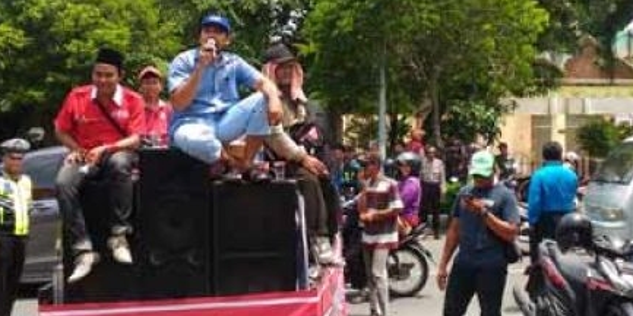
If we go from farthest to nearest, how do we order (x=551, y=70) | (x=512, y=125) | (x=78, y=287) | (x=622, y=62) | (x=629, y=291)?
(x=512, y=125) > (x=622, y=62) > (x=551, y=70) > (x=629, y=291) > (x=78, y=287)

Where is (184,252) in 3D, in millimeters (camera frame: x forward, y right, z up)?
(6228, -712, -510)

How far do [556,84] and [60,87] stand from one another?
53.4 ft

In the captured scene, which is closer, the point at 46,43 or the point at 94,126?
the point at 94,126

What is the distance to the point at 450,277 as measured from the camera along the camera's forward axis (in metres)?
8.02

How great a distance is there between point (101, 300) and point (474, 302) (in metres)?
7.11

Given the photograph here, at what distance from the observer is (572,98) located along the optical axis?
42529 millimetres

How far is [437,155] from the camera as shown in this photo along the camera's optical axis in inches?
813

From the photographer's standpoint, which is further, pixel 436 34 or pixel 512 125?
pixel 512 125

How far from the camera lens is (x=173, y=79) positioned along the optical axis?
6.58m

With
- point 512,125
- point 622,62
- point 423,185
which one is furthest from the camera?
point 512,125

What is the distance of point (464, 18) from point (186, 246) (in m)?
18.0

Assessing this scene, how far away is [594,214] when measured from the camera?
14563mm

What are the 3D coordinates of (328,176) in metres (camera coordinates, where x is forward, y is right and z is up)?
(7.16, 0.07, -0.11)

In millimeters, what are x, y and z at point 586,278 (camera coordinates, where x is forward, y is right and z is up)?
(8609, 1991, -887)

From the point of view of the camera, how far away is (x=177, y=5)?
26.9m

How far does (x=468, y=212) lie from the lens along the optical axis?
8013 millimetres

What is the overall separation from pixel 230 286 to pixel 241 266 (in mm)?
121

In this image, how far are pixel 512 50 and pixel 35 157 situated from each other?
45.4ft

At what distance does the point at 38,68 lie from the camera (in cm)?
2412

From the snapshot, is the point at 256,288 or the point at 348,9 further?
the point at 348,9

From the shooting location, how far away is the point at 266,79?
6.42 meters

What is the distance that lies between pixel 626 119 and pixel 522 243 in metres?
27.4
